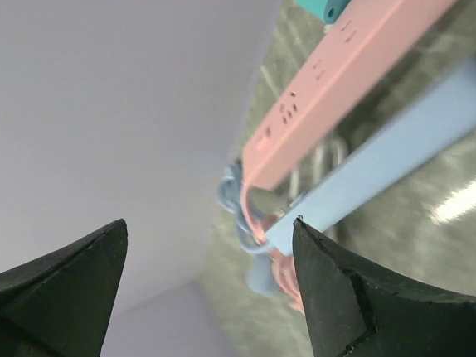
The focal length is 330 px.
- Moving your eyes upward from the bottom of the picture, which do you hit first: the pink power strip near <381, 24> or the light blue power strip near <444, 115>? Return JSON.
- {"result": "the light blue power strip"}
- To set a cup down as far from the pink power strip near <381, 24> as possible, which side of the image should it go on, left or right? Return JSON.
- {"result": "left"}
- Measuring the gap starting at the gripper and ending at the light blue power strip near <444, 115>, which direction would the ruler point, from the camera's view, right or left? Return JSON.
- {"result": "right"}
